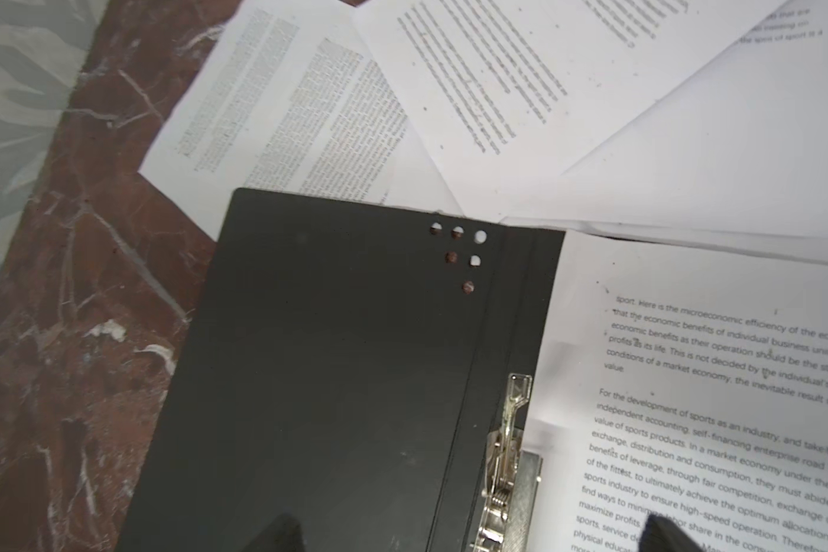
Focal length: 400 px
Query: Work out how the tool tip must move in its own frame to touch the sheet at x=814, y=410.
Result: 149 millimeters to the right, then 26 millimeters down, then 70 millimeters forward
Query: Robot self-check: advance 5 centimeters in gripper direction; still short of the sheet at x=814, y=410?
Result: Yes
